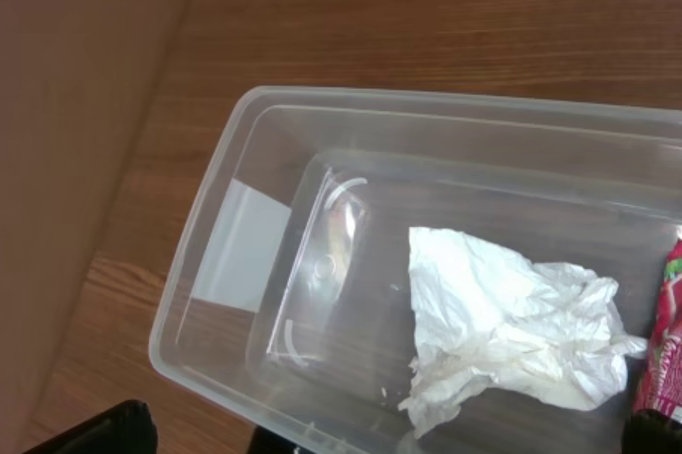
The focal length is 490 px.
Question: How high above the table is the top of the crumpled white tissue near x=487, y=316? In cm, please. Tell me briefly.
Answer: Its top is 5.0 cm up.

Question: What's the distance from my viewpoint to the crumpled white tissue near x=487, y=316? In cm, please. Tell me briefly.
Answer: Roughly 27.7 cm from the viewpoint.

